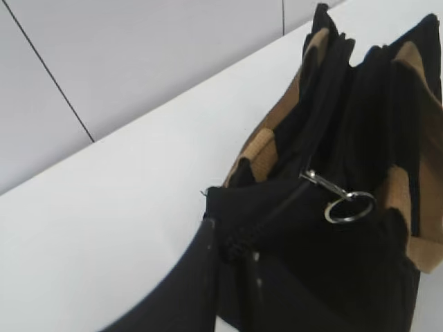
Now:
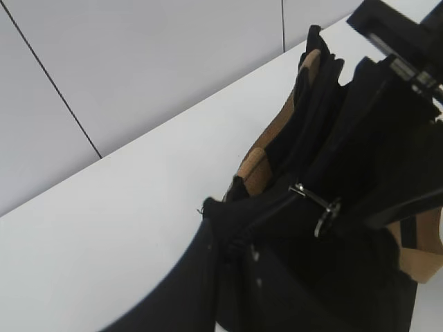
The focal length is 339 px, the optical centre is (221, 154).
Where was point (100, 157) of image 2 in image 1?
[93, 141]
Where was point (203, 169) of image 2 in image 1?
[201, 155]
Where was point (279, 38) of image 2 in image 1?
[278, 20]
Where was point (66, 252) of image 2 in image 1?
[58, 239]
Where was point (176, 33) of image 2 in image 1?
[173, 12]
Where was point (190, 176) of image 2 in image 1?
[187, 161]
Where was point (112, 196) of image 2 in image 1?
[106, 181]
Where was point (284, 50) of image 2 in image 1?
[284, 33]
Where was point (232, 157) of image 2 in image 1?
[231, 142]
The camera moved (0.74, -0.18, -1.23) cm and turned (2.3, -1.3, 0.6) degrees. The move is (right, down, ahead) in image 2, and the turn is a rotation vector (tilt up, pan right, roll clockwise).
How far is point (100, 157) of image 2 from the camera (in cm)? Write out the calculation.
Same point in image 1: (93, 141)
Lens distortion: small
Corrected for the turn = (93, 141) rotated by (-2.3, 1.3, -0.6) degrees = (102, 156)
Shift in x = 102 - 100 = 2 px, too small to triangulate
Depth by eye: about 50.7 cm
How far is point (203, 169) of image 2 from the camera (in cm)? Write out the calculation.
Same point in image 1: (201, 155)
Lens distortion: small
Corrected for the turn = (201, 155) rotated by (-2.3, 1.3, -0.6) degrees = (209, 169)
Shift in x = 209 - 203 = 6 px, too small to triangulate
Depth by eye: about 44.8 cm
